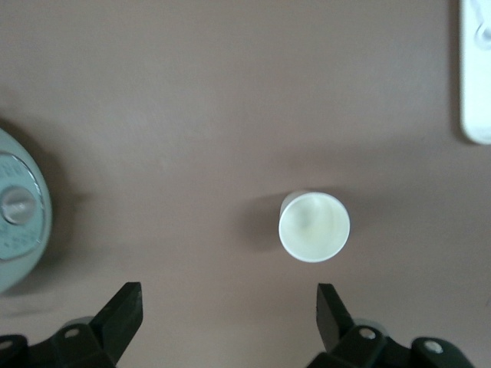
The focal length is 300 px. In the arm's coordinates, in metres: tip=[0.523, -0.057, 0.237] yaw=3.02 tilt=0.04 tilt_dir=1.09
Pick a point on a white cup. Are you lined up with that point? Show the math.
White cup: pixel (314, 218)
Spot straight below the gripper: (243, 209)
Offset right in the image ≈ 0.096 m
Offset up in the image ≈ -0.013 m
Image right, in the arm's axes = (cos(yaw), sin(yaw)) = (cos(3.02), sin(3.02)) = (-0.993, 0.121)
Image up, in the arm's axes = (-sin(yaw), cos(yaw)) = (-0.121, -0.993)
Move = offset right × image right + offset up × image up = 0.096 × (-0.993, 0.121) + (-0.013) × (-0.121, -0.993) = (-0.094, 0.025) m
New position = tip + move = (0.523, -0.057) + (-0.094, 0.025) = (0.429, -0.032) m
Length of the move = √((-0.094)² + 0.025²) = 0.097 m
Lined up (within 0.02 m)? 0.097 ≥ 0.02, so no
